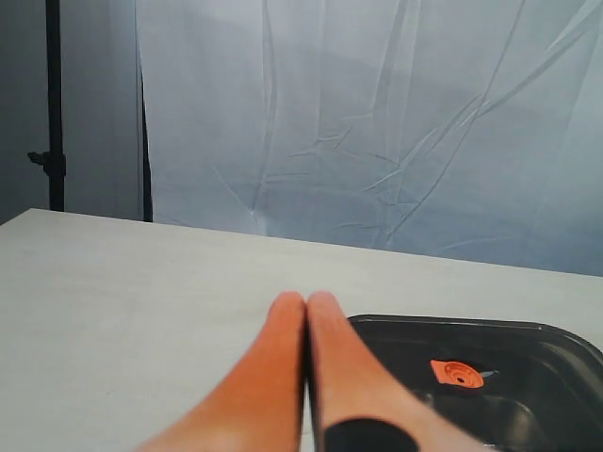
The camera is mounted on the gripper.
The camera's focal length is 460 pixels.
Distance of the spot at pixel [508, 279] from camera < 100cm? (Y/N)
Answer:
Y
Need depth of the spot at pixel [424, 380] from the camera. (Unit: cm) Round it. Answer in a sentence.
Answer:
The depth at the spot at pixel [424, 380] is 43cm.
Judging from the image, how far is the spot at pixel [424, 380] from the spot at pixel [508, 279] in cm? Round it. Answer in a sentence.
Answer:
In the real scene, the spot at pixel [424, 380] and the spot at pixel [508, 279] are separated by 33cm, point to point.
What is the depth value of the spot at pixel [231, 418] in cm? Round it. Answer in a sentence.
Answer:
Looking through the camera, the spot at pixel [231, 418] is about 7cm away.
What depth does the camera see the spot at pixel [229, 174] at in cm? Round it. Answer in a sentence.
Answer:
The distance from the camera to the spot at pixel [229, 174] is 77cm.
